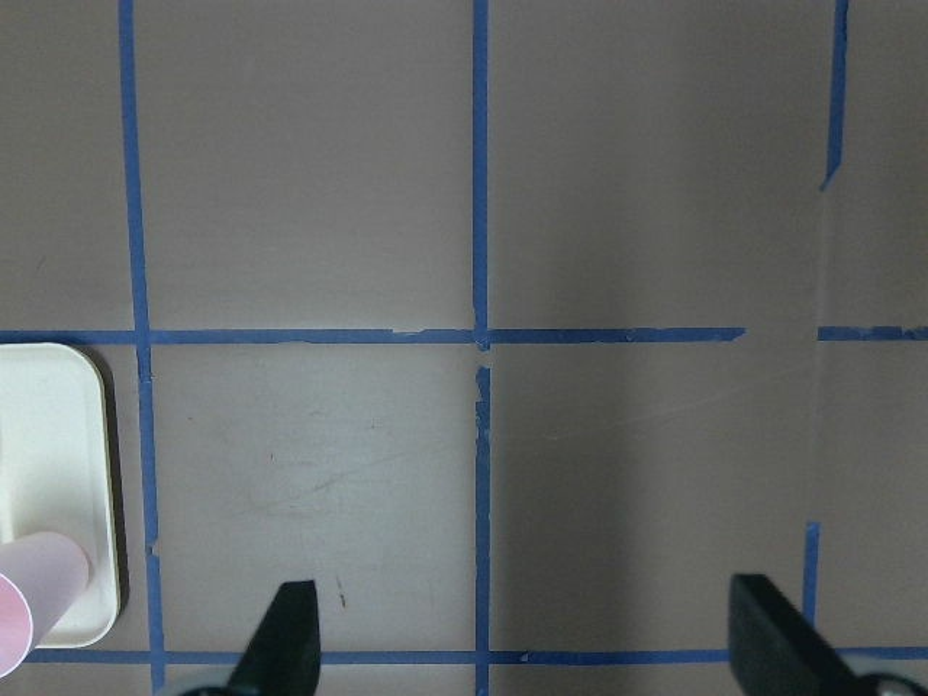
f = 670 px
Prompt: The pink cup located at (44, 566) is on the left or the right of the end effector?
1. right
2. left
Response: 2

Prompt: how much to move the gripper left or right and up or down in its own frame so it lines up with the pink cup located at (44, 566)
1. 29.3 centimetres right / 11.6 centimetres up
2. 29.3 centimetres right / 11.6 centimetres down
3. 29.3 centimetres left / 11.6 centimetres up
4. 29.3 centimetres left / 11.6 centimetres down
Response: 4

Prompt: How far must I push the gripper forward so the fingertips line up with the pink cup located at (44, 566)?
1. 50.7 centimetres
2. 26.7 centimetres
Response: 2

